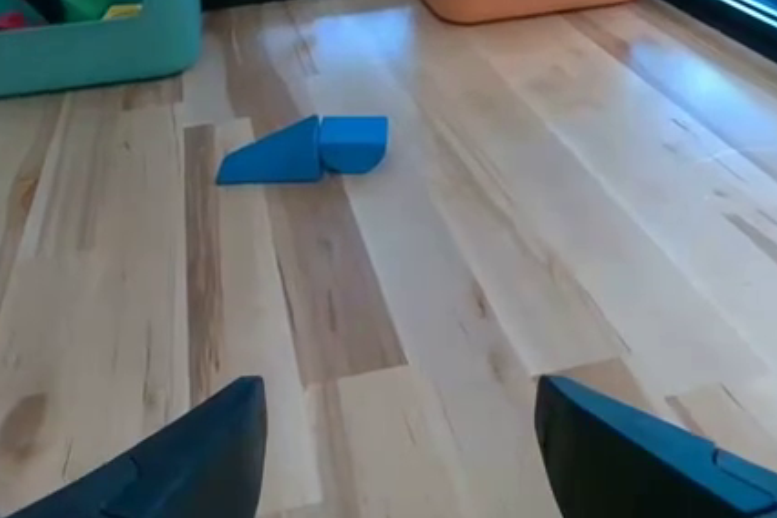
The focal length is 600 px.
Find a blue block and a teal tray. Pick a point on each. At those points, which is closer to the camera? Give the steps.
Blue block: pixel (354, 135), depth ≈ 32.8 cm
Teal tray: pixel (59, 57), depth ≈ 41.9 cm
Compare the depths: 32.8 < 41.9
Closer: blue block
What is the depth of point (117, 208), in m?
0.328
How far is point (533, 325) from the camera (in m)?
0.250
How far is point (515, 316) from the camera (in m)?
0.254
